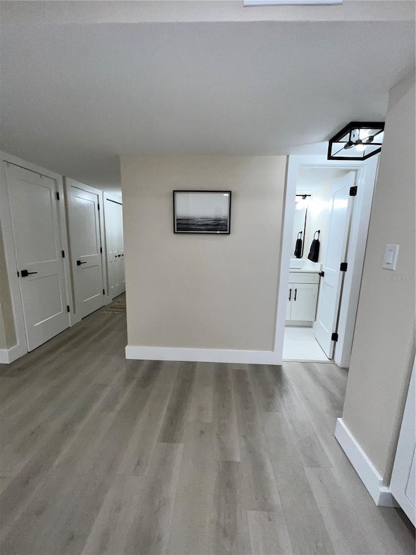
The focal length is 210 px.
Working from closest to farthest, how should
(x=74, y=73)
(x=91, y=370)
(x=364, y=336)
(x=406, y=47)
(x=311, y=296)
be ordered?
(x=406, y=47) < (x=74, y=73) < (x=364, y=336) < (x=91, y=370) < (x=311, y=296)

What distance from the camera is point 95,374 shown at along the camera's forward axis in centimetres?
216

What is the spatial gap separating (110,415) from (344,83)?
8.51ft

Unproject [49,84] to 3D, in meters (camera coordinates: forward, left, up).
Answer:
(1.12, 0.83, 1.01)

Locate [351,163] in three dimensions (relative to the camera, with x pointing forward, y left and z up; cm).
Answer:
(208, -141, 111)

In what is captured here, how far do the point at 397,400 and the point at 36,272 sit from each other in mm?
3469

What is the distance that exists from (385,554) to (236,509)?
0.66m

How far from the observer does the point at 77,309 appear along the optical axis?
3441mm

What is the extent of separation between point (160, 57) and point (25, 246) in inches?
98.2

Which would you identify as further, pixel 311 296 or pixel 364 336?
pixel 311 296

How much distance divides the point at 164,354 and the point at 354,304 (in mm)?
2177

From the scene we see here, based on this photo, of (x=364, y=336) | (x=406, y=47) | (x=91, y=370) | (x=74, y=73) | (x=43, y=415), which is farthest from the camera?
(x=91, y=370)

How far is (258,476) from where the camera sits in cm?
124

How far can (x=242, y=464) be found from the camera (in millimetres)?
1309

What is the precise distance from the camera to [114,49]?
91 cm

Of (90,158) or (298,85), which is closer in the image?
(298,85)

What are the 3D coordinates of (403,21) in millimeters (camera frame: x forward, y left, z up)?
(772, -712, 928)

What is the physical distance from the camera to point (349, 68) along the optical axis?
99 cm

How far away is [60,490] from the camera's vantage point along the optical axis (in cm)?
115

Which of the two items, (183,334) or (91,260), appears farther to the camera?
(91,260)

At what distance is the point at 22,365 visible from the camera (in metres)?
2.26

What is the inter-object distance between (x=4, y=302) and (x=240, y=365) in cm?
263

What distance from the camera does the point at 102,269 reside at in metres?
4.15
